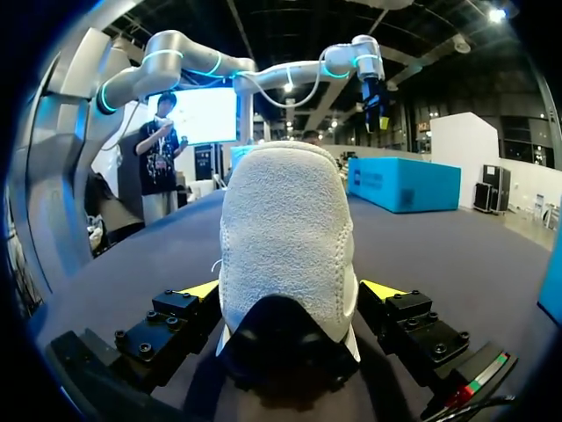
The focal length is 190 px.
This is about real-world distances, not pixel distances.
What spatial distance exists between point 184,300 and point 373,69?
0.696m

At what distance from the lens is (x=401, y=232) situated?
30.4 centimetres

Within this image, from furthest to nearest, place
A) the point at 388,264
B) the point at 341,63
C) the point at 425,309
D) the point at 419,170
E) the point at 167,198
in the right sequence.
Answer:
the point at 167,198, the point at 341,63, the point at 419,170, the point at 388,264, the point at 425,309

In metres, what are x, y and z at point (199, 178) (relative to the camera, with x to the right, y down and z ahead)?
(-2.323, -0.948, 4.127)

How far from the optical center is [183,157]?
377.6 cm

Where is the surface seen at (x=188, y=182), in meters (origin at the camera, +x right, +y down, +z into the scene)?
(-2.529, -0.814, 3.910)

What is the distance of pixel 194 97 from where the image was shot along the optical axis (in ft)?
4.824

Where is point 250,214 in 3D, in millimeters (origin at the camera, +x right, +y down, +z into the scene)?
(-15, 0, 65)

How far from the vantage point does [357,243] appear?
0.271 metres

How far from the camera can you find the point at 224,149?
13.548ft

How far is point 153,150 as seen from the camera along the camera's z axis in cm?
113.7

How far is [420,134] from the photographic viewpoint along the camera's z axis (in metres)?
4.672

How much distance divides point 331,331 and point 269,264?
0.125 feet

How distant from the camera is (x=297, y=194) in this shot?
0.064 m

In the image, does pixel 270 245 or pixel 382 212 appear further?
pixel 382 212

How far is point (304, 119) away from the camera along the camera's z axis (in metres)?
6.762

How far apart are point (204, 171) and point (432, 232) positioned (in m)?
4.692

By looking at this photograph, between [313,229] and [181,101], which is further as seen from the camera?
[181,101]

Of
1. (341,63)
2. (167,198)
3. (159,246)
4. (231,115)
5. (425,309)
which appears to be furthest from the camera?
(231,115)

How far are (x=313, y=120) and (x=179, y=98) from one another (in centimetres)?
623.2

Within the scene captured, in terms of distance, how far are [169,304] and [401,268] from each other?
231 millimetres

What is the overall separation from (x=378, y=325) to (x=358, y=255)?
168 mm

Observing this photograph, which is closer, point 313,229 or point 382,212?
point 313,229
